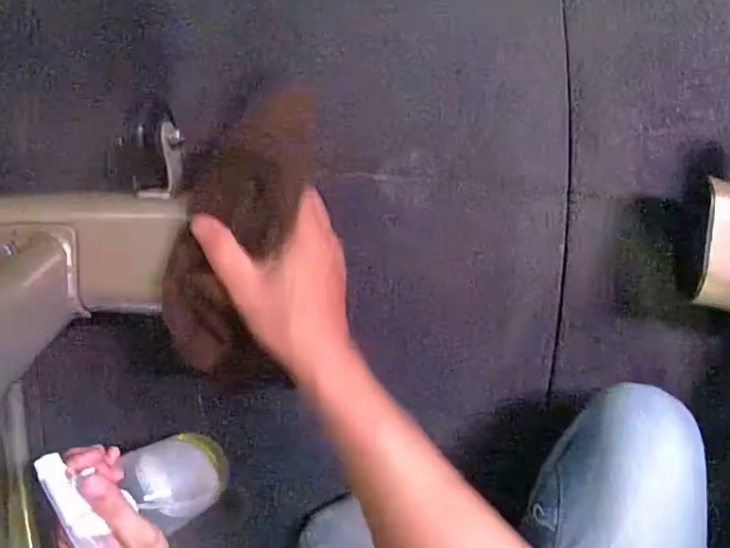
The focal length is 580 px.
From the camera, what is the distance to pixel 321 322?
1.187 ft

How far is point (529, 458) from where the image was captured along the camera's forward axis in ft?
1.69

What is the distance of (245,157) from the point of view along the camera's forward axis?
393 millimetres

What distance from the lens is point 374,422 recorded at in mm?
341

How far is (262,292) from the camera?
1.194 feet

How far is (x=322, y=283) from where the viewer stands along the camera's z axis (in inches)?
14.62

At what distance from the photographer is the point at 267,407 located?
51.7 centimetres
